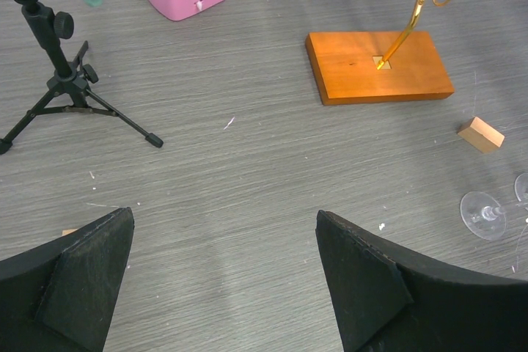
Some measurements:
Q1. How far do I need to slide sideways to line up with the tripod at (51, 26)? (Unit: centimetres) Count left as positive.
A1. +15.2

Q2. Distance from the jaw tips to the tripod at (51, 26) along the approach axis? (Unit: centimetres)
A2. 19.7

